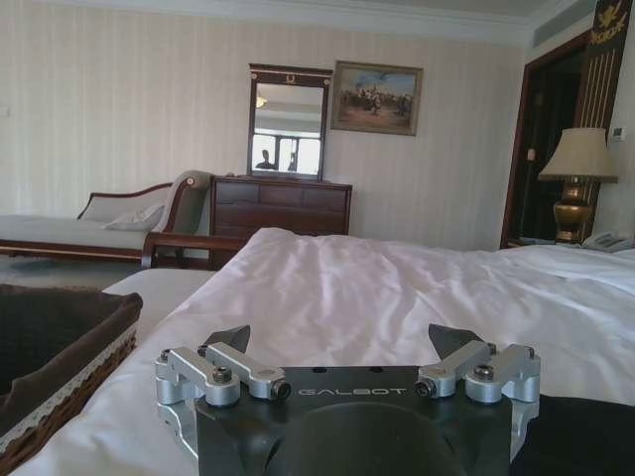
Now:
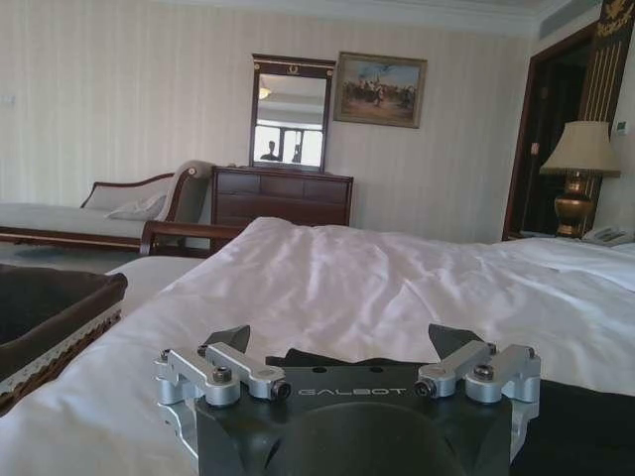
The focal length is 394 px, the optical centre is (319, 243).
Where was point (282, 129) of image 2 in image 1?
[278, 137]
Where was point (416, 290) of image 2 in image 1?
[430, 302]
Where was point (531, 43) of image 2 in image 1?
[525, 51]
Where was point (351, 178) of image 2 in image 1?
[350, 187]
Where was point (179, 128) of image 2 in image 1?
[176, 138]
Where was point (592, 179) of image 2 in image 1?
[590, 185]
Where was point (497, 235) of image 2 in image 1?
[496, 241]
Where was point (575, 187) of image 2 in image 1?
[574, 193]
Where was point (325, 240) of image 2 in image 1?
[331, 251]
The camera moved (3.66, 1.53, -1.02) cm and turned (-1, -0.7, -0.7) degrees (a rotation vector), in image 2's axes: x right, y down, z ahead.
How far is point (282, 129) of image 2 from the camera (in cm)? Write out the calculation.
Match in image 1: (278, 137)
Lens distortion: small
With the camera's turn undone = (278, 137) rotated by (1, 0.7, 0.7) degrees = (284, 129)
Parallax in x = 284 − 282 = 2 px, too small to triangulate
Depth by eye ≈ 358.3 cm
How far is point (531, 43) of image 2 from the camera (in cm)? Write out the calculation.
Match in image 1: (525, 51)
Lens distortion: small
With the camera's turn undone = (525, 51) rotated by (1, 0.7, 0.7) degrees = (535, 44)
Parallax in x = 535 − 531 = 4 px, too small to triangulate
Depth by eye ≈ 354.9 cm
